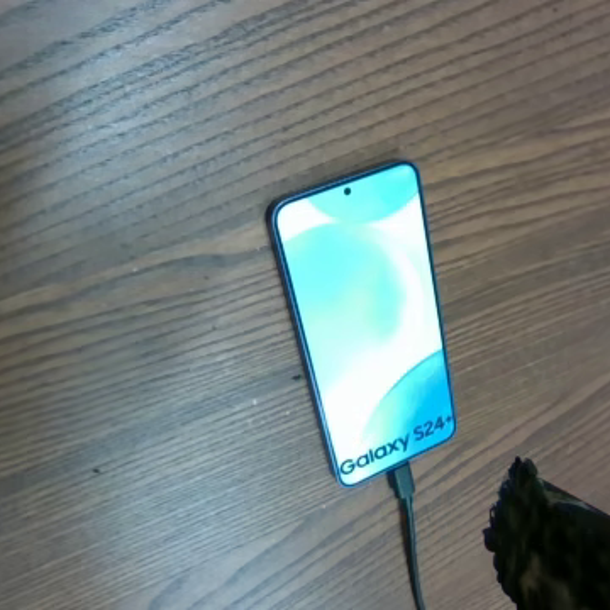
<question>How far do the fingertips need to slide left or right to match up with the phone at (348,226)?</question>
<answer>Estimate: 4.7 centimetres right.</answer>
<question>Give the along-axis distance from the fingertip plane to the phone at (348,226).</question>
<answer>Estimated 16.9 centimetres.</answer>
